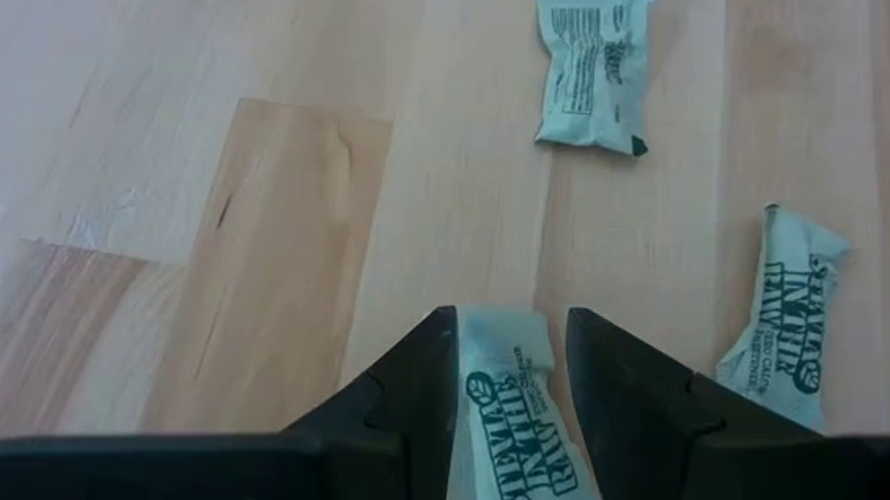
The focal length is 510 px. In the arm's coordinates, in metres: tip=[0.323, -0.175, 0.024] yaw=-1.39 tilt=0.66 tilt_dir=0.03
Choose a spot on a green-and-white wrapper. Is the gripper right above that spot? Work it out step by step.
Green-and-white wrapper: pixel (514, 434)
Going straight down, the gripper lands at: (505, 335)
Gap right in the picture ≈ 0.002 m
Gap up in the picture ≈ -0.023 m
Picture right, in the arm's axes = (cos(yaw), sin(yaw)) = (cos(-1.39), sin(-1.39)) = (0.180, -0.984)
Picture up, in the arm's axes = (-sin(yaw), cos(yaw)) = (0.984, 0.180)
Move = gap right × picture right + gap up × picture up = 0.002 × (0.180, -0.984) + (-0.023) × (0.984, 0.180) = (-0.022, -0.006) m
Target = tip + move = (0.323, -0.175) + (-0.022, -0.006) = (0.301, -0.181) m
Length of the move = √((-0.022)² + (-0.006)²) = 0.023 m
Lined up (within 0.02 m)? 0.023 ≥ 0.02, so no
